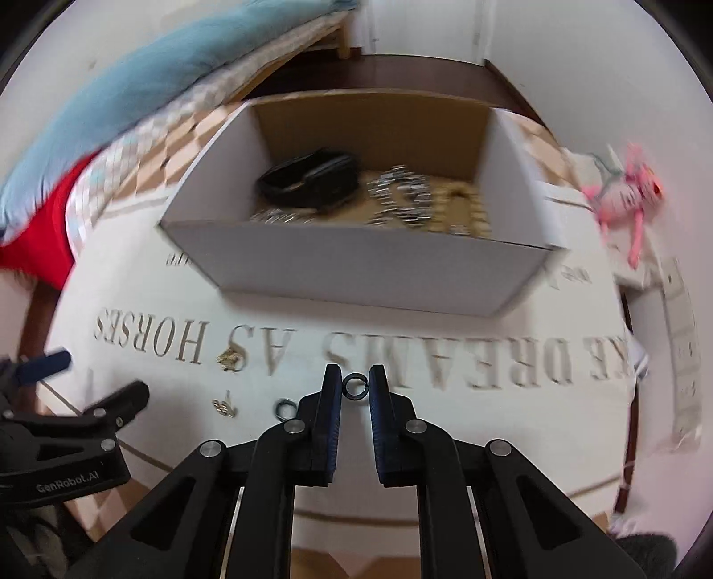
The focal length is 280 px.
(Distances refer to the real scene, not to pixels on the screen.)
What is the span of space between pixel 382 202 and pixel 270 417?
0.155 metres

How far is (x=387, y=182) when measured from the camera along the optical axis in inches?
7.47

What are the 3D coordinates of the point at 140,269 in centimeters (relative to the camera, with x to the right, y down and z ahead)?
(-18.8, -3.0, 18.7)

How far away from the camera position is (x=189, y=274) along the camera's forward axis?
0.177 metres

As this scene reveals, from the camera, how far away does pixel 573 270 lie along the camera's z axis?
153mm

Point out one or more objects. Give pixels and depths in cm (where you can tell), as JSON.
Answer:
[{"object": "dark ring", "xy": [355, 385]}, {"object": "cardboard box", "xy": [357, 272], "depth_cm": 12.1}, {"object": "white cloth", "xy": [520, 423], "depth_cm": 12.0}]

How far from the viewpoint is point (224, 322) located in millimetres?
159

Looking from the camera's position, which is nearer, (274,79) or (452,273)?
(452,273)

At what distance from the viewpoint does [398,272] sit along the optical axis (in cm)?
11.6

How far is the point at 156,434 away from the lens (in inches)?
5.13

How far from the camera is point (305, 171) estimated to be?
0.192 metres

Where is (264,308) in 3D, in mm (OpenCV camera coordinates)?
(-54, 4, 160)

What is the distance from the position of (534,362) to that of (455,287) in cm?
7.3

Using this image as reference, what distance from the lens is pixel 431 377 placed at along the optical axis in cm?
13.6

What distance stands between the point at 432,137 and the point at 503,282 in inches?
4.74

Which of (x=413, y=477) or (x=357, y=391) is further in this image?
(x=357, y=391)

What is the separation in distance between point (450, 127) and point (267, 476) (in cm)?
20.8

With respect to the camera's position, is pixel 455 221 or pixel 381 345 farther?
pixel 455 221
